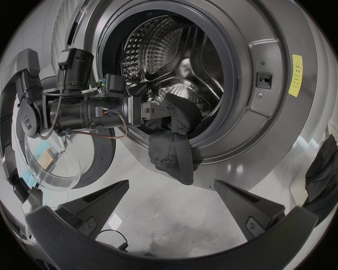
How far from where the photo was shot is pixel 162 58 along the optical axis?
35.4 centimetres

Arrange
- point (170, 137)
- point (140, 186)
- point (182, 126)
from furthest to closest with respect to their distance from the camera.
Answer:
point (140, 186) > point (170, 137) > point (182, 126)

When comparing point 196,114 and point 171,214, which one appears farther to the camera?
point 171,214

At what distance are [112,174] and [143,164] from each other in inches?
13.79

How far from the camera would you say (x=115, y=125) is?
0.458 ft

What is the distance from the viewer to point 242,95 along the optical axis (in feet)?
0.320

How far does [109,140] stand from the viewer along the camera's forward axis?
0.981 feet

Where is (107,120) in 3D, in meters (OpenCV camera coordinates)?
(-0.096, -0.023, 0.125)

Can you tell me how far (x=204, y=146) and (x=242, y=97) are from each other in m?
0.135

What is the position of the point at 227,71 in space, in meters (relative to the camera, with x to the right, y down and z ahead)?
(0.072, -0.080, 0.087)

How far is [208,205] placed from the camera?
332 mm

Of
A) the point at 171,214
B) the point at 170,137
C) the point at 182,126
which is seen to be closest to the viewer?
the point at 182,126

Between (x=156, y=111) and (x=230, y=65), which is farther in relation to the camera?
(x=156, y=111)

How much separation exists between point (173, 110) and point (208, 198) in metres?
0.429

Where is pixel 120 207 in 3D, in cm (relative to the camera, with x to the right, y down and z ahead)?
(-29.3, 43.8, 42.0)

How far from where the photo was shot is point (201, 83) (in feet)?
1.153

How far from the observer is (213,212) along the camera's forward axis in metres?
0.303

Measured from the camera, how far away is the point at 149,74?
442 millimetres

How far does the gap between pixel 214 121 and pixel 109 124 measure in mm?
177

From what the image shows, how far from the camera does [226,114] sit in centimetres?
12.6

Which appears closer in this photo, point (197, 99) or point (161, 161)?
point (161, 161)

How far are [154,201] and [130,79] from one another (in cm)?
65.9

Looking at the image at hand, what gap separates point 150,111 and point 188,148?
0.133 metres
